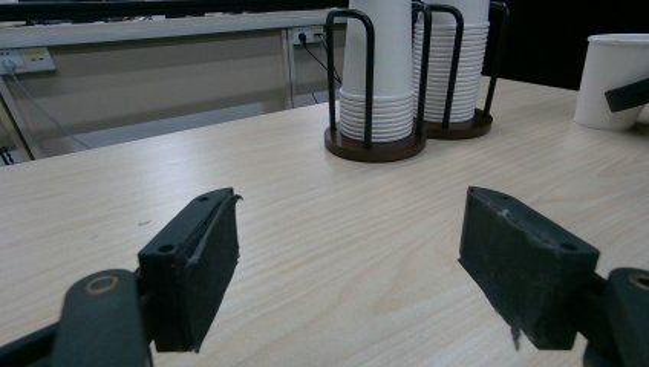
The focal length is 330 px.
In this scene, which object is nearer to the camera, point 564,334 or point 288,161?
point 564,334

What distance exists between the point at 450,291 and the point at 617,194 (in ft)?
0.59

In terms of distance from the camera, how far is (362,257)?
201 millimetres

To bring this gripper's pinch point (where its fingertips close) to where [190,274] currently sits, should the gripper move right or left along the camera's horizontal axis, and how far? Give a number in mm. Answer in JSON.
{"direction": "left", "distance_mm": 37}

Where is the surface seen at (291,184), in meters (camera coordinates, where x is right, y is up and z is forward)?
(-0.028, 0.000, 0.284)

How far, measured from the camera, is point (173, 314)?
0.218 ft

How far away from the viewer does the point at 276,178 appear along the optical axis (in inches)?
11.59

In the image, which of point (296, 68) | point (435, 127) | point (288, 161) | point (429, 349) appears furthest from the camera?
point (296, 68)

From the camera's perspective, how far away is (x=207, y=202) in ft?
0.29

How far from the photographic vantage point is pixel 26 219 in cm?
25.2

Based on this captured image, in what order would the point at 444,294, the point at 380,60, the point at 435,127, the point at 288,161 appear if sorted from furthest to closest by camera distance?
the point at 435,127
the point at 288,161
the point at 380,60
the point at 444,294

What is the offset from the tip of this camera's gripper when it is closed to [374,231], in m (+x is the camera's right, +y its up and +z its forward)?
(0.023, -0.025, 0.108)

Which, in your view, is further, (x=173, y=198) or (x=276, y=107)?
(x=276, y=107)

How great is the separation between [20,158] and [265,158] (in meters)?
1.53

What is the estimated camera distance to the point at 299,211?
24.6 centimetres

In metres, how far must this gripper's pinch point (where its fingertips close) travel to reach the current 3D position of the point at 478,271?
0.04

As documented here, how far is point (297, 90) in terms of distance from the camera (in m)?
1.80

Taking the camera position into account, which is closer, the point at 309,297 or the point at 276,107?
the point at 309,297

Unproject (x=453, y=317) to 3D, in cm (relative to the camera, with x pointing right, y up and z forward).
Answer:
(6.3, -6.5, 16.0)

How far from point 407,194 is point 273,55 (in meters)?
1.59

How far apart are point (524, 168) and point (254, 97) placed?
1.60 metres

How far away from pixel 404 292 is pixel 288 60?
5.558 feet

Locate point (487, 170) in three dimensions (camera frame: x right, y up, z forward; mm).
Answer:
(144, 12, 292)

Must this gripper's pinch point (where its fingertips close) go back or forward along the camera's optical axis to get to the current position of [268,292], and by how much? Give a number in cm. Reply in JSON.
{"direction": "forward", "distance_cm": 6.6}

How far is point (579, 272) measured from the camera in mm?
64

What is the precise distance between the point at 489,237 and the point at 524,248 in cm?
1.2

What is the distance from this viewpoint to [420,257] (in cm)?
19.9
